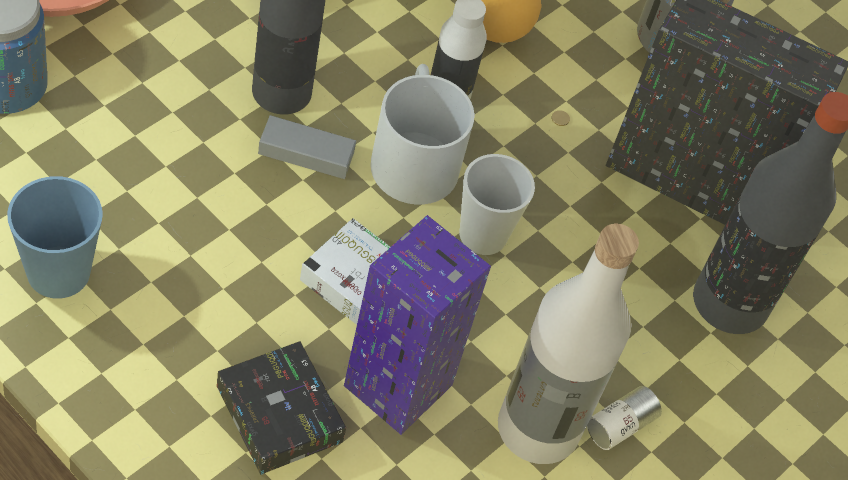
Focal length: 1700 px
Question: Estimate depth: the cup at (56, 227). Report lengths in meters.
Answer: I'd say 1.53 m.

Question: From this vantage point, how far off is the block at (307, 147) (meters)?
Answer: It's 1.63 m away.

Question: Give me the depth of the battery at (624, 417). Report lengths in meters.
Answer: It's 1.50 m away.

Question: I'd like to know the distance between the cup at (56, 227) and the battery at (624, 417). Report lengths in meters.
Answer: It's about 0.54 m.

